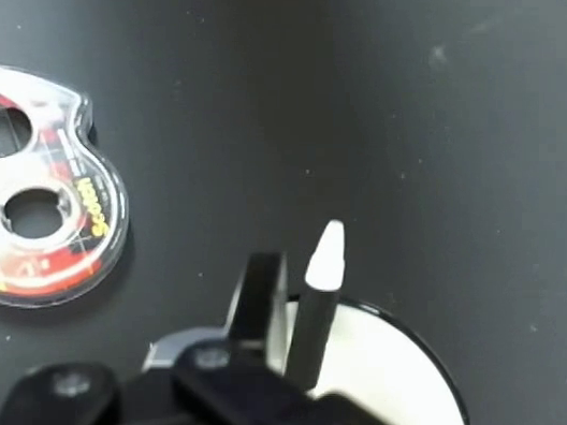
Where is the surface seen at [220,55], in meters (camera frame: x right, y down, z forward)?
(-0.028, -0.071, 0.358)

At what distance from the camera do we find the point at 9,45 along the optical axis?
0.334m

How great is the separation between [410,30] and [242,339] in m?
0.296

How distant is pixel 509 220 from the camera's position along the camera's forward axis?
36.6cm

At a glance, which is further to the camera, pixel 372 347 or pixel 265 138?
pixel 265 138

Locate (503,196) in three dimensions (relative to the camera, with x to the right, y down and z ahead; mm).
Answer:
(105, -7, 370)

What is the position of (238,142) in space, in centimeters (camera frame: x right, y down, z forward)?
(-1.9, -3.1, 34.5)

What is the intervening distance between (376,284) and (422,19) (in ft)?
0.473

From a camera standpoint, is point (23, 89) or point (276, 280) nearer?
point (276, 280)

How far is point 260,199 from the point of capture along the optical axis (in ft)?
1.111

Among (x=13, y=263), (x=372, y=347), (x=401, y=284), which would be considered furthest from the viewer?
(x=401, y=284)

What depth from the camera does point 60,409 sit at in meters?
0.105

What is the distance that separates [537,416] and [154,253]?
6.98 inches

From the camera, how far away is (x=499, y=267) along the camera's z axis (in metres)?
0.356

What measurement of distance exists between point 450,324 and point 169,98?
0.514 ft

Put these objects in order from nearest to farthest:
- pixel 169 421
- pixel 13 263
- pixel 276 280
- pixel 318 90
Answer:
pixel 169 421 → pixel 276 280 → pixel 13 263 → pixel 318 90

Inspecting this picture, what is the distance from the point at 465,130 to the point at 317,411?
0.986 ft

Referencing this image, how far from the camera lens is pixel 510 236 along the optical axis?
0.363 metres

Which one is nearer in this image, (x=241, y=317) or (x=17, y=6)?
(x=241, y=317)

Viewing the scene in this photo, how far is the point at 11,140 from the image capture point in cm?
32.2

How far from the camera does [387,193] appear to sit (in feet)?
1.164

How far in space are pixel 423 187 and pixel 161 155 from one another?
0.390 ft

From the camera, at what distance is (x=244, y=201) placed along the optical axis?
0.337 m
